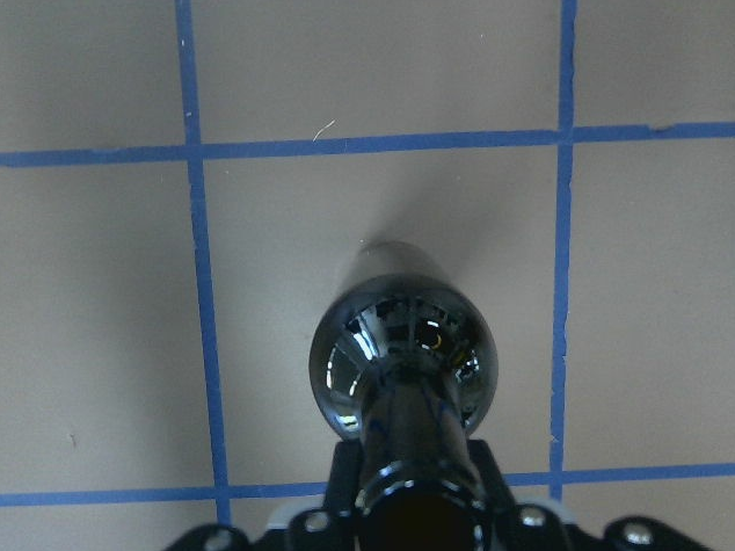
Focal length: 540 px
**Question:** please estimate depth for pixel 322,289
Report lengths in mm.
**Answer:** 364

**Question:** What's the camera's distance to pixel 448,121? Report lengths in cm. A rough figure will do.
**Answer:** 34

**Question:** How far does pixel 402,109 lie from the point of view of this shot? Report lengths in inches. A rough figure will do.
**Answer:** 14

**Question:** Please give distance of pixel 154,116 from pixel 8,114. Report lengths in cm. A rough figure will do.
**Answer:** 9

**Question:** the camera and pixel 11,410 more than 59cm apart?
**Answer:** No

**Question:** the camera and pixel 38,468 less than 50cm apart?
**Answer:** Yes

